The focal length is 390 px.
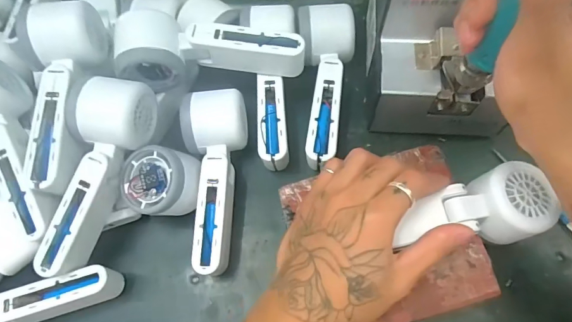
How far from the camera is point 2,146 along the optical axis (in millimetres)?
320

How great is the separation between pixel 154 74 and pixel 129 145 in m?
0.071

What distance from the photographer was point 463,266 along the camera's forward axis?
0.300 meters

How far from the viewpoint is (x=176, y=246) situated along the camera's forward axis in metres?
0.358

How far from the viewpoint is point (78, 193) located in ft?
1.022

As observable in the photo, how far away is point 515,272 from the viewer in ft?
1.107

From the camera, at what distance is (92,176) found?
312 millimetres

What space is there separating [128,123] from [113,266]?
133 mm

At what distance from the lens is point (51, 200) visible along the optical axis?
0.322m

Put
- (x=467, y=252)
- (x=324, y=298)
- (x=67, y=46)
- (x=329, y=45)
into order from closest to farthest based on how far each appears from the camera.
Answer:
(x=324, y=298) → (x=467, y=252) → (x=67, y=46) → (x=329, y=45)

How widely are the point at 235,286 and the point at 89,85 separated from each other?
0.681ft

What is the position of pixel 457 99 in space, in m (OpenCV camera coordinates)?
(0.141, -0.051, 0.317)

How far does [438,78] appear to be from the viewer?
0.316 meters

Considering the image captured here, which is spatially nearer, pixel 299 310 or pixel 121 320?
pixel 299 310

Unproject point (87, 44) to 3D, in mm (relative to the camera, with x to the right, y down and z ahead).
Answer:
(-171, -100, 340)

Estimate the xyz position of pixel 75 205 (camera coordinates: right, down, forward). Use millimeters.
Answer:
(-166, 35, 313)

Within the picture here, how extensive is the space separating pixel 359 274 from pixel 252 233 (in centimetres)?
13.9

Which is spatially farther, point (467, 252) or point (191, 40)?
point (191, 40)

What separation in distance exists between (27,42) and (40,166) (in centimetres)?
10.7

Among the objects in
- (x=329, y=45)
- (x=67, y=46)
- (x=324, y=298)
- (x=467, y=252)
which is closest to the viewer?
(x=324, y=298)

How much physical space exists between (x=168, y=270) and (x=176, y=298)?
2.5cm

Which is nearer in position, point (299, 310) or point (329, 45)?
point (299, 310)

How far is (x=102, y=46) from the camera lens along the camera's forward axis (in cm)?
36.0
